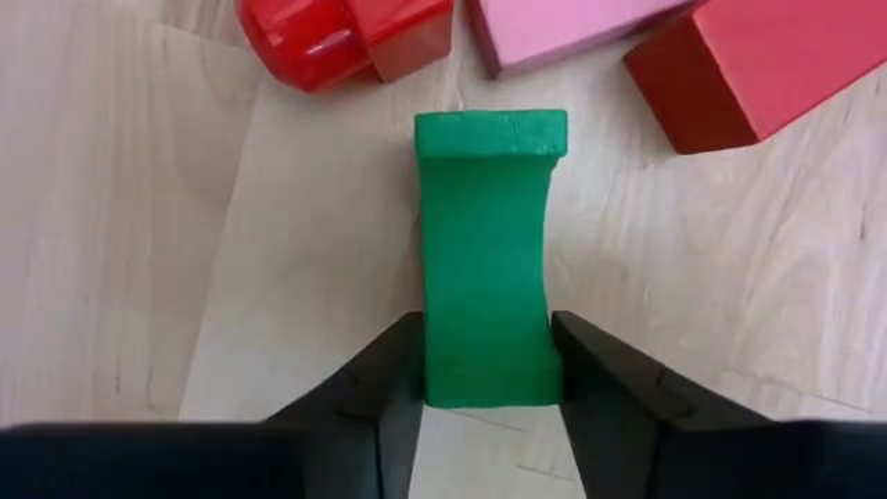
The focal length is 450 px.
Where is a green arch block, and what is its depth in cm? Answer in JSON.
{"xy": [488, 153], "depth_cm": 8.6}
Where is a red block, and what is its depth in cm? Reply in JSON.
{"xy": [756, 57], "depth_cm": 8.5}
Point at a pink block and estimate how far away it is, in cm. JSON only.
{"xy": [531, 32], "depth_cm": 9.9}
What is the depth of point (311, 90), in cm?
9.7
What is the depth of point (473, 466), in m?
0.127
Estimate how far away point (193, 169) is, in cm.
11.4
